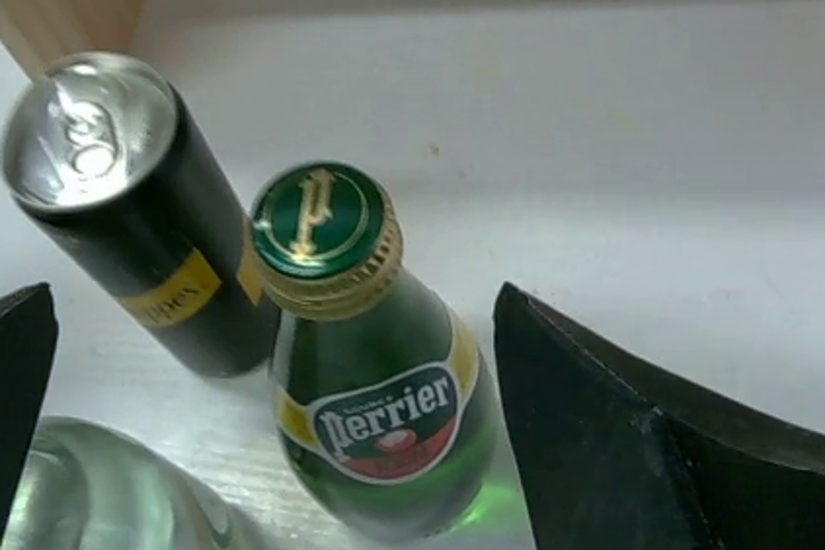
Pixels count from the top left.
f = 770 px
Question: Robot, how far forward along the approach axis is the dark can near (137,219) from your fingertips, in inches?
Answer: 2.1

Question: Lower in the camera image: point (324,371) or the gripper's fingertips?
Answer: point (324,371)

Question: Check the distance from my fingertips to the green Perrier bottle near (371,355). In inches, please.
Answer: 1.0

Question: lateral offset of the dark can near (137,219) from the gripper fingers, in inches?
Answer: left 1.6

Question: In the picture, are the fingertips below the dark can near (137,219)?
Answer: yes

